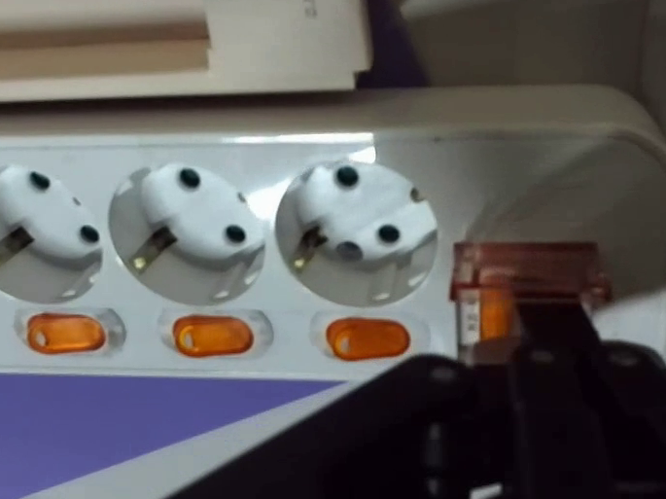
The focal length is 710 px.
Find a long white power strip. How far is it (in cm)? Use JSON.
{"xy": [266, 214], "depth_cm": 17.0}
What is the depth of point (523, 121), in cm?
15.8
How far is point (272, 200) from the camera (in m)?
0.169
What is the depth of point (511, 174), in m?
0.160
